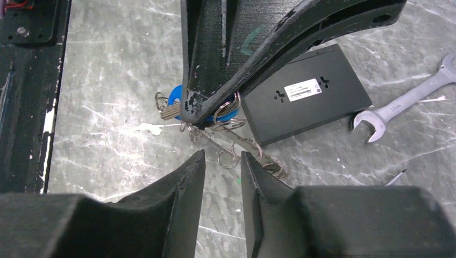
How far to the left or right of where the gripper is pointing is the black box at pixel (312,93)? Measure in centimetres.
Right 10.9 centimetres
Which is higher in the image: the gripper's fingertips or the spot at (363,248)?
The gripper's fingertips
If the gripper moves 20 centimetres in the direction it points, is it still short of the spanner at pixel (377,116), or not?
No
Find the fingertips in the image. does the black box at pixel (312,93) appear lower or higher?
Higher
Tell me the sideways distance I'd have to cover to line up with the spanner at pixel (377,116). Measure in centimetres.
Right 20.3 centimetres
